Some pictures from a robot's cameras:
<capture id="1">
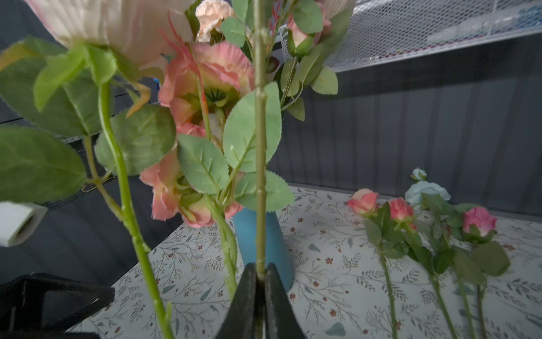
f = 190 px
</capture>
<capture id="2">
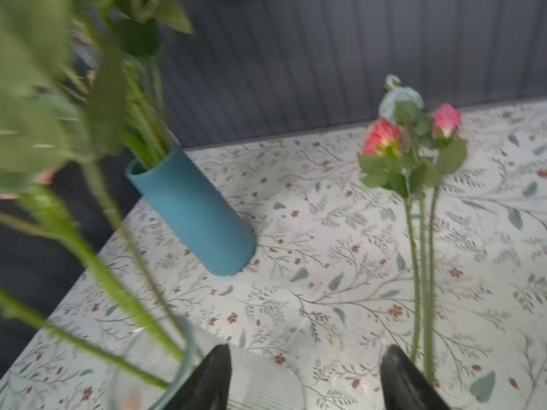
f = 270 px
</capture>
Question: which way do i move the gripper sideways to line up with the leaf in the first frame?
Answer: left

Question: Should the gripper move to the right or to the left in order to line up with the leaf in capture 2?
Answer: right

